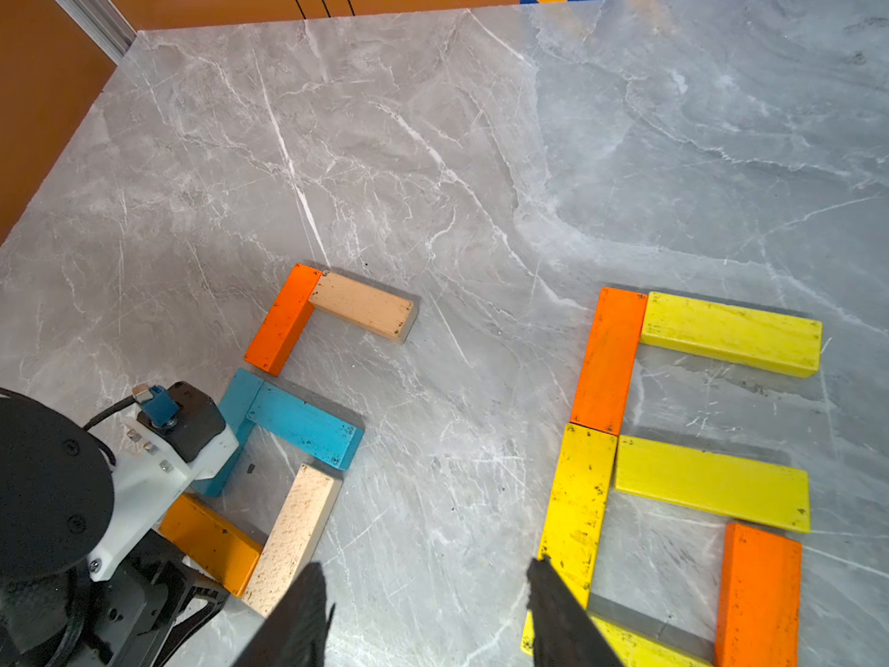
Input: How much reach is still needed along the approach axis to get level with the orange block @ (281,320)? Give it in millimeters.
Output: 247
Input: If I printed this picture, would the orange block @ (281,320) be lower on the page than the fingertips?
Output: no
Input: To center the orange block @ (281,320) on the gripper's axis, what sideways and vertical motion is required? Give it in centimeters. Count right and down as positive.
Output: (-12.3, 3.8)
